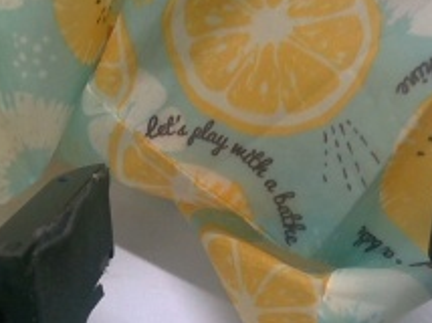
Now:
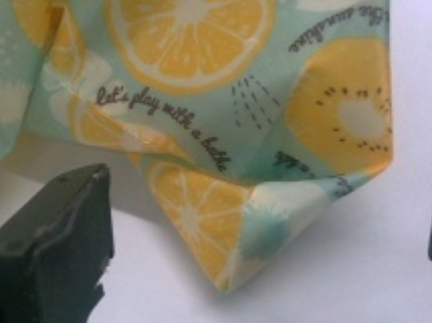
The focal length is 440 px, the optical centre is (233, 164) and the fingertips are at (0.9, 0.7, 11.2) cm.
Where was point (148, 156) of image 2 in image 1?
[202, 213]
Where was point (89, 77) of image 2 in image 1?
[139, 102]
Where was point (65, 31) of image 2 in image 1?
[115, 43]
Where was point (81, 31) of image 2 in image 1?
[134, 44]
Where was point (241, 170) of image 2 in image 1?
[316, 245]
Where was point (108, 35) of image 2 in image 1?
[165, 51]
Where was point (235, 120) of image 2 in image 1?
[322, 174]
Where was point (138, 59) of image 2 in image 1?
[200, 84]
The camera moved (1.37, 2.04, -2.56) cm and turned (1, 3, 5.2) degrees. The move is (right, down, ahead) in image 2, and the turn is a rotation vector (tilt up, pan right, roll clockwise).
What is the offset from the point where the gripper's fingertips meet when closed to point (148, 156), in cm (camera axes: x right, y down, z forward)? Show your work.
Match in image 1: (202, 213)
Lens distortion: small
Corrected for the turn = (202, 213) rotated by (-1, -3, -5.2) degrees = (184, 225)
Shift in y = 225 - 156 = 69 px
Pixels from centre = 225 - 164 = 61 px
Depth = (focal length · move down - pixels from centre · move ahead) / shift = (440 · 2.04 - 61 · (-2.56)) / 69 = (897.6 - (-156.16)) / 69 = 1053.76 / 69 = 15.3 cm
Right of the camera = (x - centre x) · depth / focal length = (148 - 233) · 15.3 / 440 = -3.0 cm
Down from the camera = (y - centre y) · depth / focal length = (156 - 164) · 15.3 / 440 = -0.3 cm
From the fingertips = (right, down, depth) - fingertips = (-3.0, -0.3, 15.3) - (0.9, 0.7, 11.2) = (-3.9, -1.0, 4.1) cm
If I closed now, would that point be between the fingertips? no
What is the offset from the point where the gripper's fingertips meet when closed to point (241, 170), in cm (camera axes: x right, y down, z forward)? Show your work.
Match in image 1: (316, 245)
Lens distortion: small
Corrected for the turn = (316, 245) rotated by (-1, -3, -5.2) degrees = (300, 245)
Shift in y = 245 - 170 = 75 px
Pixels from centre = 245 - 164 = 81 px
Depth = (focal length · move down - pixels from centre · move ahead) / shift = (440 · 2.04 - 81 · (-2.56)) / 75 = (897.6 - (-207.36)) / 75 = 1104.96 / 75 = 14.7 cm
Right of the camera = (x - centre x) · depth / focal length = (241 - 233) · 14.7 / 440 = 0.3 cm
Down from the camera = (y - centre y) · depth / focal length = (170 - 164) · 14.7 / 440 = 0.2 cm
From the fingertips = (right, down, depth) - fingertips = (0.3, 0.2, 14.7) - (0.9, 0.7, 11.2) = (-0.6, -0.5, 3.5) cm
If I closed now, would that point be between the fingertips? no
